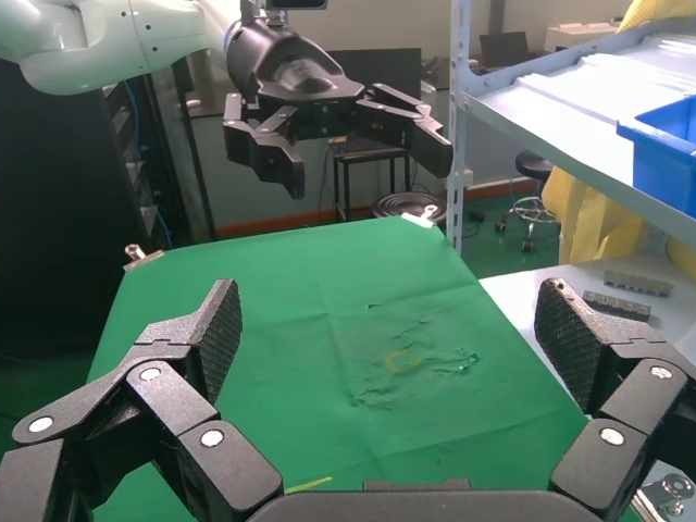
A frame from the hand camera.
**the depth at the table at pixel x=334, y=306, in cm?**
76.6 cm

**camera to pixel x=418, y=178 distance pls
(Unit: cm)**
276.5 cm

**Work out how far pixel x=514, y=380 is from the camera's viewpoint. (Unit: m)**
0.602 m

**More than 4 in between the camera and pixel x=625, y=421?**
No

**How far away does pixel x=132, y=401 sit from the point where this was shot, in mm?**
102 mm

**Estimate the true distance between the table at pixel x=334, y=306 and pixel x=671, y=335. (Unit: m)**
0.571 m

